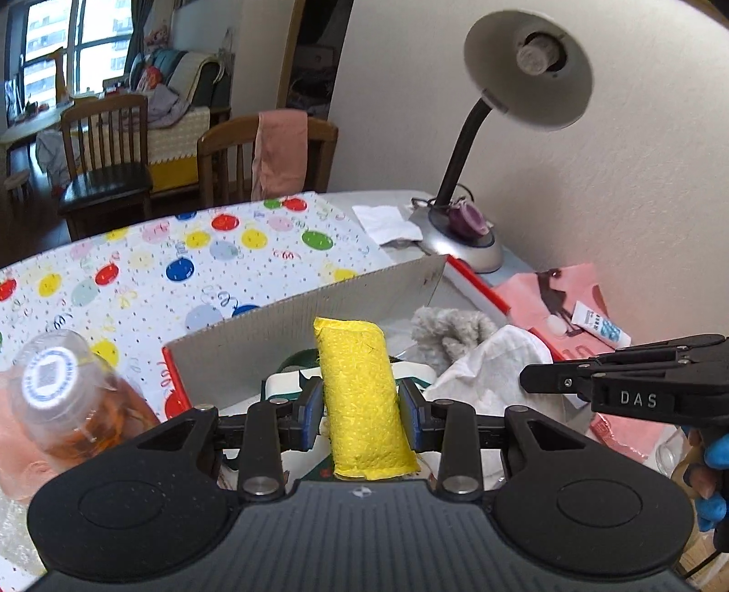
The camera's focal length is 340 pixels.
Input: In terms of depth, which comes first from the camera: the dotted tablecloth seen at (182, 264) or the rolled yellow cloth seen at (359, 391)? Use a full sentence.
Output: Comparing how far the dotted tablecloth seen at (182, 264) and the rolled yellow cloth seen at (359, 391) are from the camera, the nearer is the rolled yellow cloth.
Input: In terms of depth, which comes first from the camera: the point at (551, 398) or the point at (169, 184)? Use a full sentence.
Output: Comparing how far the point at (551, 398) and the point at (169, 184) are from the camera, the nearer is the point at (551, 398).
Input: In terms of depth, which comes first from the camera: the point at (124, 193) or the point at (296, 370)? Use a full sentence.
Output: Comparing how far the point at (124, 193) and the point at (296, 370) are from the camera, the nearer is the point at (296, 370).
Input: In terms of depth, which comes first from the camera: the point at (415, 124) or the point at (211, 228)? Use a full sentence.
Output: Comparing how far the point at (415, 124) and the point at (211, 228) are from the camera, the nearer is the point at (211, 228).
Input: Where along the depth axis is the point at (145, 336), counting from the camera? Use a full sentence.
Output: Measured from the camera, the point at (145, 336) is 313 mm away.
